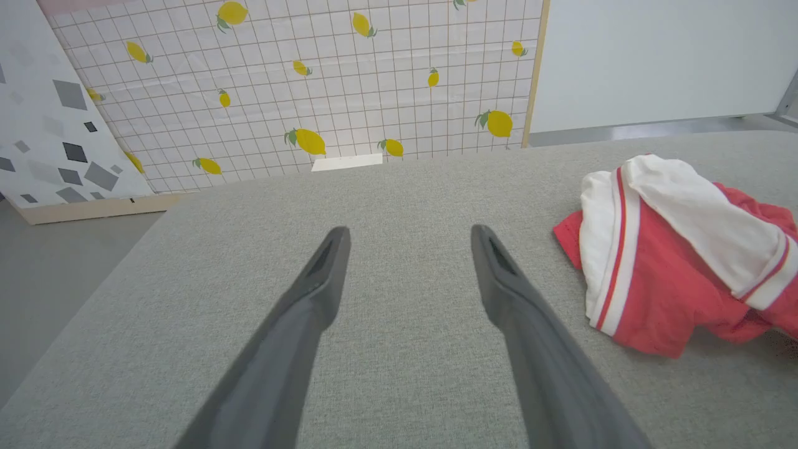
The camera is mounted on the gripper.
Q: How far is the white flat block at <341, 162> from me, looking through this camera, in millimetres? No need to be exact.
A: About 974 mm.
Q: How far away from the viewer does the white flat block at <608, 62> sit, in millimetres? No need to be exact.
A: About 1046 mm.
